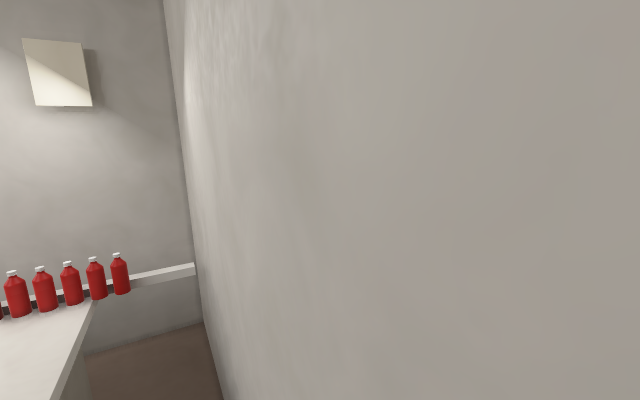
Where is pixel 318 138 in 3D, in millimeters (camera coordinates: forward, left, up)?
(316, 2, 65)

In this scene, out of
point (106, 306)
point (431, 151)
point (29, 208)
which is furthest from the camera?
point (106, 306)

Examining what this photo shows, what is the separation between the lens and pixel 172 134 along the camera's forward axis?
2.242 m

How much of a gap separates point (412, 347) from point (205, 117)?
0.987 m

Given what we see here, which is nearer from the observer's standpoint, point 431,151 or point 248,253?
point 431,151

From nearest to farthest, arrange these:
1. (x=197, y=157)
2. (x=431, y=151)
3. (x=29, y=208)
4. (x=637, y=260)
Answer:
(x=637, y=260) < (x=431, y=151) < (x=197, y=157) < (x=29, y=208)

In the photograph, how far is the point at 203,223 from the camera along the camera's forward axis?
152.3 centimetres

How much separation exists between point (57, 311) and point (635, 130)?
6.575 feet

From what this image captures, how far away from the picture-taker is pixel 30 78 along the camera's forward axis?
5.833ft

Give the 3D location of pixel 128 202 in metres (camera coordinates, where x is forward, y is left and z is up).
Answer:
(2.175, 1.397, -0.018)

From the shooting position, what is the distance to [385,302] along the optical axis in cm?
24.9

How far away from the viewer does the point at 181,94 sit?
5.627ft

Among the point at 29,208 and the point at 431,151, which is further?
the point at 29,208

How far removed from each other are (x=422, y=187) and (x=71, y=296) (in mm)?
1888

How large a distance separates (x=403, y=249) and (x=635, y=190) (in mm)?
131

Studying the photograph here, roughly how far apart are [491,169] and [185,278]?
104.77 inches

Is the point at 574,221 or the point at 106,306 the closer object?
the point at 574,221

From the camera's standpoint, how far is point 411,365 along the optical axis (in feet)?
0.753

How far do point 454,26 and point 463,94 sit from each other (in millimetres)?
37

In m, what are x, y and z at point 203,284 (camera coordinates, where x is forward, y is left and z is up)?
(2.056, 0.804, -0.583)

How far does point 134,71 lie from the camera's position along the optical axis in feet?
6.808

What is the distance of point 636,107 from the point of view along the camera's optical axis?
4.14 inches

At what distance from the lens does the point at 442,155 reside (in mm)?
180
